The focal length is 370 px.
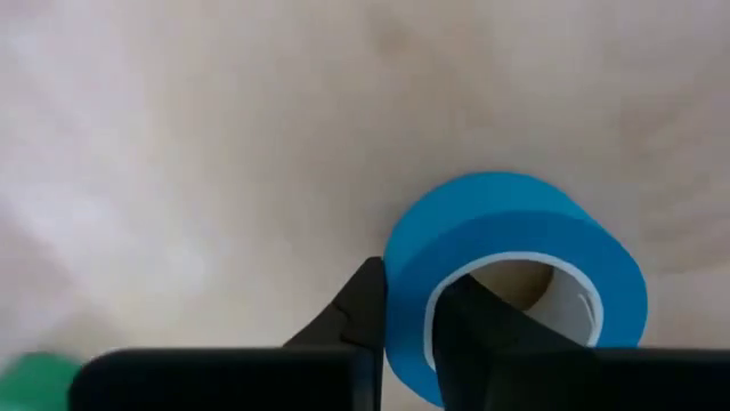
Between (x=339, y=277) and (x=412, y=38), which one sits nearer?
(x=412, y=38)

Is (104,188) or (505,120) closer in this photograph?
(505,120)

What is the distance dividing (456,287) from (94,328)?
15.8cm

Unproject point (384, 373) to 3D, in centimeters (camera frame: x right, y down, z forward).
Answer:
(0.7, 6.3, 13.9)

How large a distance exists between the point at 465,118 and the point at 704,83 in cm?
5.3

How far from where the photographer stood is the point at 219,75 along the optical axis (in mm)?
100

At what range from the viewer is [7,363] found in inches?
7.00

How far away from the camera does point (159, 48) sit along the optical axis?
99 mm

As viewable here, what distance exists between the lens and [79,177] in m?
0.122

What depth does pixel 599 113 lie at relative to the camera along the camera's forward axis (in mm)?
90

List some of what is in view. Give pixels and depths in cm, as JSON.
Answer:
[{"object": "blue tape roll", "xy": [514, 280], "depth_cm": 11.3}]

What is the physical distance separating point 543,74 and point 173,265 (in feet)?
0.432

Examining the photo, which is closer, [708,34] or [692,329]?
[708,34]

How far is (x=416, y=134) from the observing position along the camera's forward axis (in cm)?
9.9

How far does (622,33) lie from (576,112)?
19mm

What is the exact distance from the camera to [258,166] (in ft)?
0.361

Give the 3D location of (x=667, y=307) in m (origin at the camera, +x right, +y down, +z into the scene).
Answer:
(0.091, 0.030, 0.109)

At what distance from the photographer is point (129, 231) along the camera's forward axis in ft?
0.422
